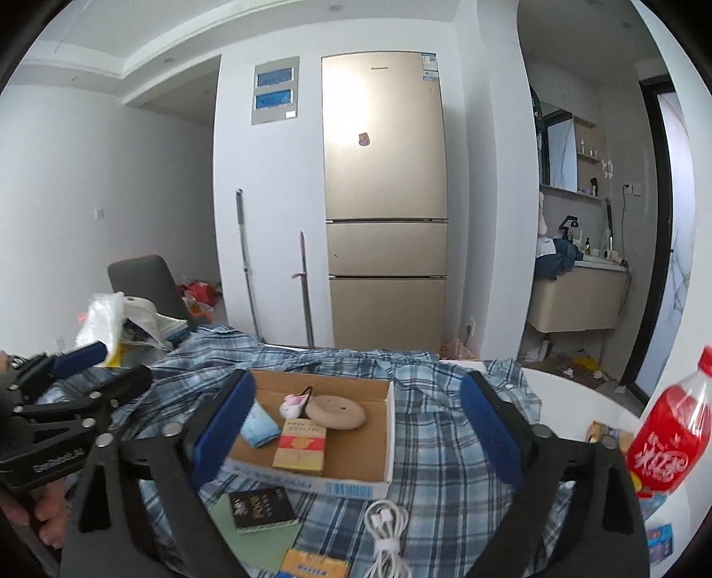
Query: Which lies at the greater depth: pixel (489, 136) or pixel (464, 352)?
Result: Looks like pixel (464, 352).
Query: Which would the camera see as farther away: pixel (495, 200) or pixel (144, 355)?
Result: My answer is pixel (495, 200).
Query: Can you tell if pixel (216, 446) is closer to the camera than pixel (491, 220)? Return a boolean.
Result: true
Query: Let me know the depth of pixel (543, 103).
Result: Approximately 115.9 centimeters.
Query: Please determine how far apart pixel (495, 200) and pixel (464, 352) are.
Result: That's roughly 84.6 centimeters.
